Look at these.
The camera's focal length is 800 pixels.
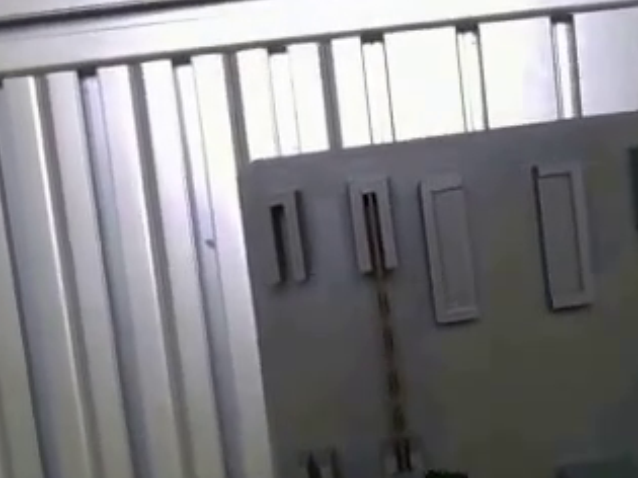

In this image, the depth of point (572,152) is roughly 32.3 cm.
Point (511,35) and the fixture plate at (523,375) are 14.1 cm apart.
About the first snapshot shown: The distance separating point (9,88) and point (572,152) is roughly 23.4 cm.
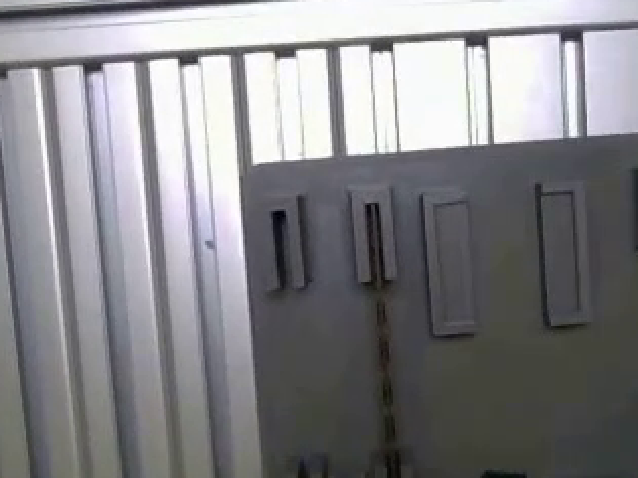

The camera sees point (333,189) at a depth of 32.6 cm.
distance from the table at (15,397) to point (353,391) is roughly 14.5 cm
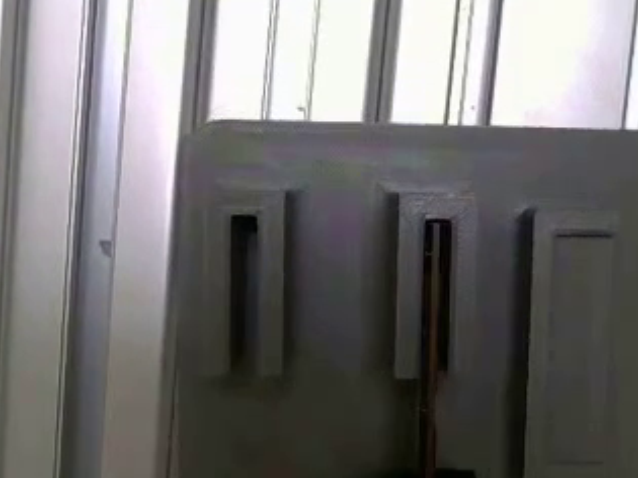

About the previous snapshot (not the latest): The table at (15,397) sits 34.5 cm from the camera.
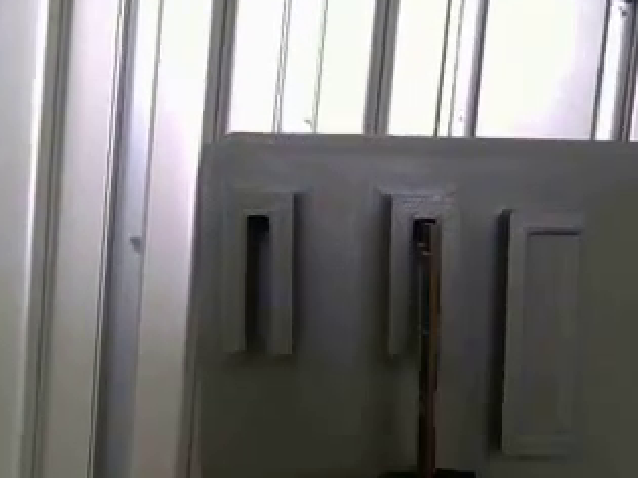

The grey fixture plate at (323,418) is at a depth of 19.4 cm.
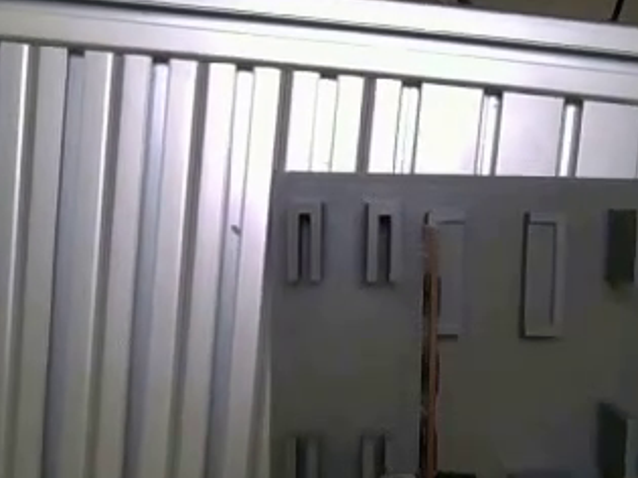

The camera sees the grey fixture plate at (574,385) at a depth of 37.9 cm.
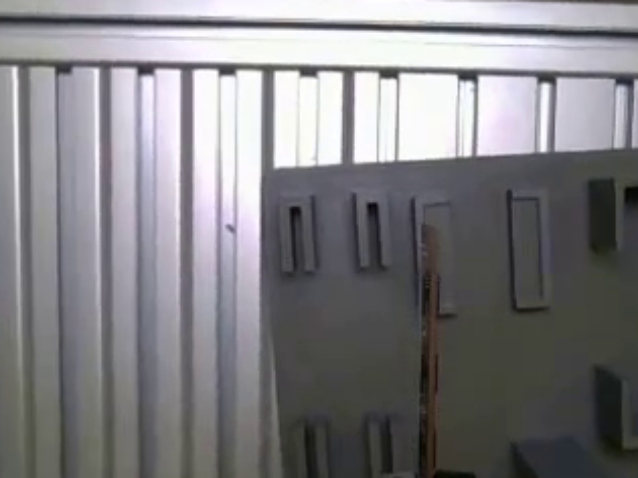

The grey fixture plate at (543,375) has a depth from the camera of 39.3 cm.
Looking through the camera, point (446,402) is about 39.4 cm away.
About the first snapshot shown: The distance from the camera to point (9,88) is 34.2 cm.
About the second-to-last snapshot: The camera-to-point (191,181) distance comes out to 38.9 cm.
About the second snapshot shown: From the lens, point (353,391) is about 33.2 cm away.
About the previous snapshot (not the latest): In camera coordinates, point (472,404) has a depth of 38.0 cm.
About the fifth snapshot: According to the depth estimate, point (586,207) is 37.6 cm from the camera.
